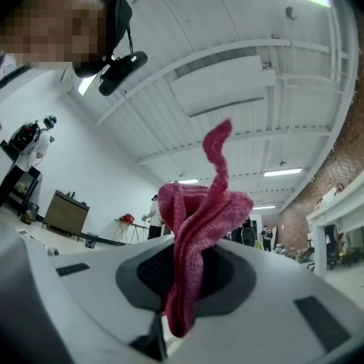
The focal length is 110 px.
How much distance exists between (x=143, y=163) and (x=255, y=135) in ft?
11.048

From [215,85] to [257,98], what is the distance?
800 millimetres

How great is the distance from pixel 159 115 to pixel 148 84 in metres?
0.701

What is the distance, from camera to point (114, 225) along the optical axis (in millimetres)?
2684

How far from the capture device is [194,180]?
349.8cm

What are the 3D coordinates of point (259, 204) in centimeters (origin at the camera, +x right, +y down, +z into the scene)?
(409.9, 118.8, 484.5)

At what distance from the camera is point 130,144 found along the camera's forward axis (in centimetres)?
313.4

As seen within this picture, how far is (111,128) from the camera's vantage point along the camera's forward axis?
2.616 meters

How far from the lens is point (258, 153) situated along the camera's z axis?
8.225ft

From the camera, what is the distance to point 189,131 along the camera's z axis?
2.456m

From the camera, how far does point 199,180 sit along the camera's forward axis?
4.219m

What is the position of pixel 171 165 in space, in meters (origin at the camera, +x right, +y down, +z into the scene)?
(-0.362, -0.561, 3.738)

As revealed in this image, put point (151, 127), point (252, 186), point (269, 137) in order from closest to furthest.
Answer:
1. point (269, 137)
2. point (151, 127)
3. point (252, 186)

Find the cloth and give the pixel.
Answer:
(194,235)

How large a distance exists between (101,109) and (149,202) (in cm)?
338.5

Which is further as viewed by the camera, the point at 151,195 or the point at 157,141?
the point at 151,195

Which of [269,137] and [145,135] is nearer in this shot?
[269,137]

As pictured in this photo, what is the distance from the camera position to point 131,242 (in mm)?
3031
